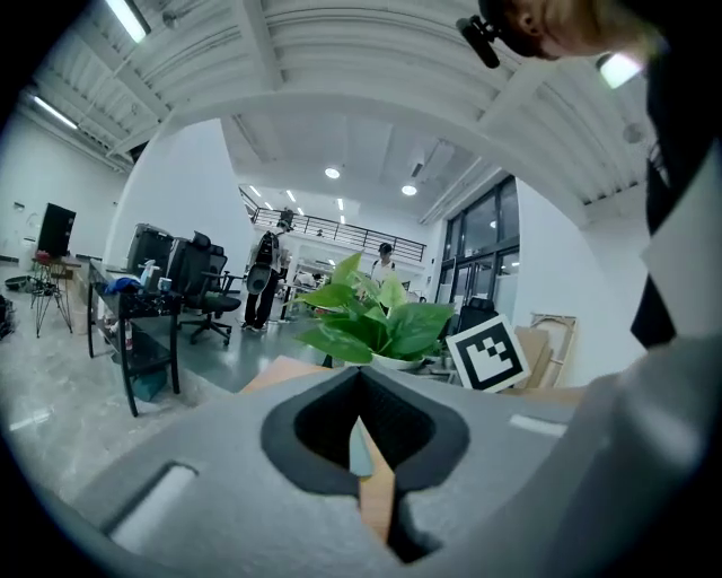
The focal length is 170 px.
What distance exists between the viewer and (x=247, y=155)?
16.039 feet

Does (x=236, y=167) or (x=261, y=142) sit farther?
(x=236, y=167)

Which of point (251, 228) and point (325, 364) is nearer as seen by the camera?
point (325, 364)

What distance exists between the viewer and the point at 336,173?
5.060 m

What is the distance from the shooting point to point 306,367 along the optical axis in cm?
82.2

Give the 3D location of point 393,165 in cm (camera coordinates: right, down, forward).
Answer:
(105.0, -398.9, 484.7)

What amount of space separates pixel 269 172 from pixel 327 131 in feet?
10.988

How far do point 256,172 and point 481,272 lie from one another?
8.951 metres

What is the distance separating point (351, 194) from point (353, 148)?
2.073 metres

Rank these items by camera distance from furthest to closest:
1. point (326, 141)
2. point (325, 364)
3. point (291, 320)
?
point (326, 141), point (291, 320), point (325, 364)

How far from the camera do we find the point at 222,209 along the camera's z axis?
9.278 feet

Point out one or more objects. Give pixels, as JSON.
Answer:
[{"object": "flower", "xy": [378, 329]}]

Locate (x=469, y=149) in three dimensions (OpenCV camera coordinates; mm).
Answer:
(1001, -1266, 1154)

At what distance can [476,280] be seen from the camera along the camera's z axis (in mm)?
3903

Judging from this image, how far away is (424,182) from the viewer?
16.700ft

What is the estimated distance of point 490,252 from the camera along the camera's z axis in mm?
3410

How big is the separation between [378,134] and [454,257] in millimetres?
4373

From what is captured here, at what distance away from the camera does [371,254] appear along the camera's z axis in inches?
246.01
